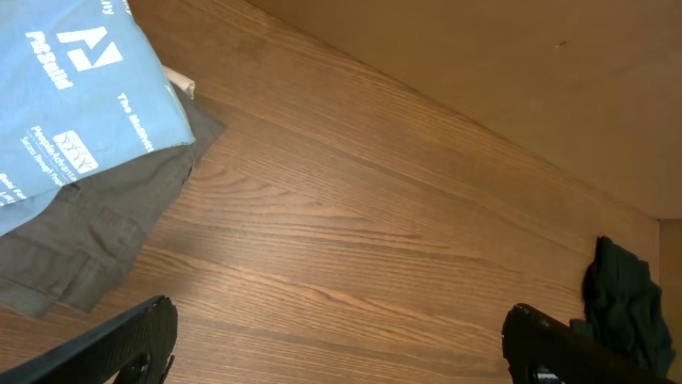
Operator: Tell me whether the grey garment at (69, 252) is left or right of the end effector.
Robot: Left.
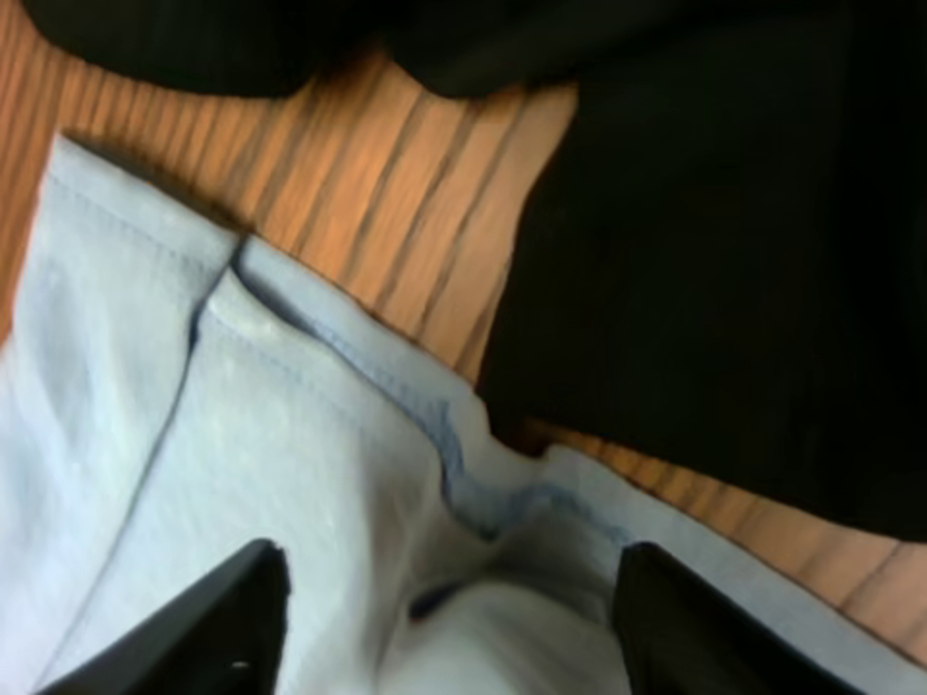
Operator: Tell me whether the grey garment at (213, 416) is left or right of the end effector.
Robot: Left.
